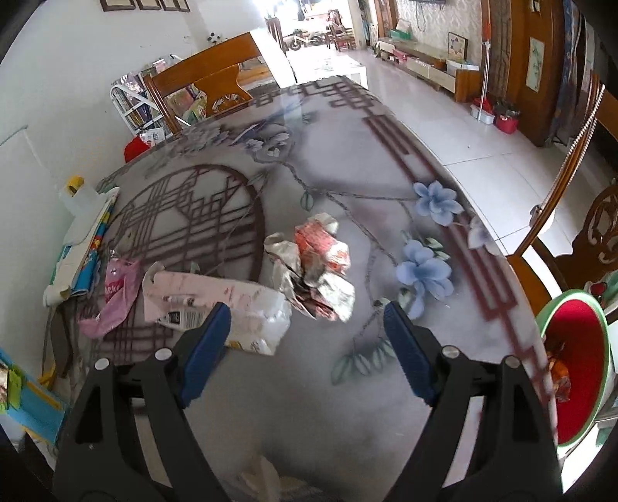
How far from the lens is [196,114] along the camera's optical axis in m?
1.041

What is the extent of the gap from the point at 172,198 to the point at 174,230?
86 mm

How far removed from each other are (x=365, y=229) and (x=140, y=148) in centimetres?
104.2

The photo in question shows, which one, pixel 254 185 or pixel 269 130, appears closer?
pixel 254 185

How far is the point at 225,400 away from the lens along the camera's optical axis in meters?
0.169

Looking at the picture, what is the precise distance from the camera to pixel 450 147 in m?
1.339

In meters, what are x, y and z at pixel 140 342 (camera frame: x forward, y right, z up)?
(0.218, -0.204, -0.122)

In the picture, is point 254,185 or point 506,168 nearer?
point 254,185

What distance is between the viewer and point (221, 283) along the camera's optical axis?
0.617ft

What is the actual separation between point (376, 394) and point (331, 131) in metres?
0.359

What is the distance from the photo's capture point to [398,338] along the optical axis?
0.093 metres

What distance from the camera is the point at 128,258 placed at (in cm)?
30.6

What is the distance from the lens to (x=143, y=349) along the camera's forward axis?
0.694 feet

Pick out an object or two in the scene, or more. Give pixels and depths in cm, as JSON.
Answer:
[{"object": "pale pink bag", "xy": [239, 296], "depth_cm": 17.6}, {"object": "table", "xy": [348, 155], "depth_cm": 31.0}, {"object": "pink wrapper", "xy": [116, 297], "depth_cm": 23.1}]

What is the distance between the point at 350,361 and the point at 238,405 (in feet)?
0.344

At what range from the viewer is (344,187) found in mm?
276

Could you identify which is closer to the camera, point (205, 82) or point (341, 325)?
point (341, 325)

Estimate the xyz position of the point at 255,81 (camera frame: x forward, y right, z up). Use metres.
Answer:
(1.563, -0.416, 1.289)
